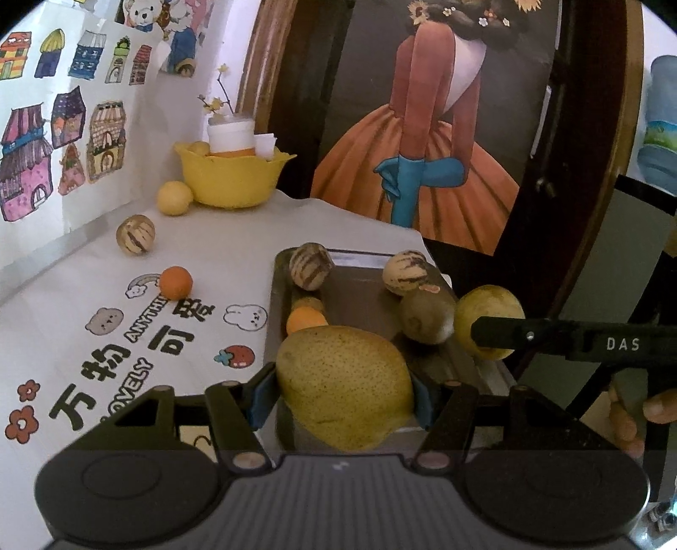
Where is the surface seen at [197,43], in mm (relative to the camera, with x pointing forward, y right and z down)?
(386, -260, -452)

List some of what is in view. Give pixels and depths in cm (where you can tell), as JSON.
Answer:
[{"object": "yellow bowl", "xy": [230, 180], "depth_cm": 44.7}, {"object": "small orange", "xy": [305, 319]}, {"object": "sticker", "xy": [429, 288], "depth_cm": 27.9}, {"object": "metal tray", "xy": [277, 305], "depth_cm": 28.5}, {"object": "big speckled yellow fruit", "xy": [345, 387], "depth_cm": 11.4}]

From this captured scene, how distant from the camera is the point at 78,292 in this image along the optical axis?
0.230 m

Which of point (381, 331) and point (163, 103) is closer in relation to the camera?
point (381, 331)

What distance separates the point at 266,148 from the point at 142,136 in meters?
0.230

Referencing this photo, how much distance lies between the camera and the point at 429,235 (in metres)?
0.896

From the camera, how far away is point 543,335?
0.145 meters

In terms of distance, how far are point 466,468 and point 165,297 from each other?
28.9 cm

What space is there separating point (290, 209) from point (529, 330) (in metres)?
0.492

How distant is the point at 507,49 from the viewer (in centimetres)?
58.9

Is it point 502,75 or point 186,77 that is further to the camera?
point 502,75

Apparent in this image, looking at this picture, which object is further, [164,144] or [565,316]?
[565,316]

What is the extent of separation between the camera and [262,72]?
498 mm

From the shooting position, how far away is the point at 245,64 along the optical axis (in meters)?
0.491

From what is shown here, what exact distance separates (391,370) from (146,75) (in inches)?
19.28

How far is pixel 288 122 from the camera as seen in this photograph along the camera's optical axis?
0.749 m

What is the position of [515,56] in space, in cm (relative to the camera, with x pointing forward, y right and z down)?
(59.7, 49.9, -67.7)

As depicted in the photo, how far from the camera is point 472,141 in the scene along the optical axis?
74.6 centimetres
